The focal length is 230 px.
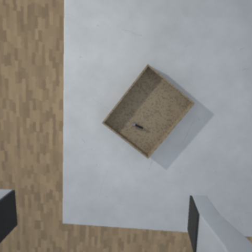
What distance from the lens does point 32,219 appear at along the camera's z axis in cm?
132.0

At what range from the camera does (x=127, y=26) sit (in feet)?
1.28

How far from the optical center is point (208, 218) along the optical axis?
10.9 centimetres

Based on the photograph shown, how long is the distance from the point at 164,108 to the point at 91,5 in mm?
217

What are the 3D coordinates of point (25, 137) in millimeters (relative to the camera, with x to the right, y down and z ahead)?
(-515, 58, 1236)

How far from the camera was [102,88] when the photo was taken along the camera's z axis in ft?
1.36

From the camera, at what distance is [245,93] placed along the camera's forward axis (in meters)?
0.39

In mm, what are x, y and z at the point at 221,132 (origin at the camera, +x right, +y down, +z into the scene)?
(179, 12, 404)

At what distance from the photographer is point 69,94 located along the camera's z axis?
0.42 meters

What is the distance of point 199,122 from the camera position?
0.41 meters

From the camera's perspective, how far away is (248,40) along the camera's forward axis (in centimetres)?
37.1

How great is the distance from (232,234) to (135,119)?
1.067ft

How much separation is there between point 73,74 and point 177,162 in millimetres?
250

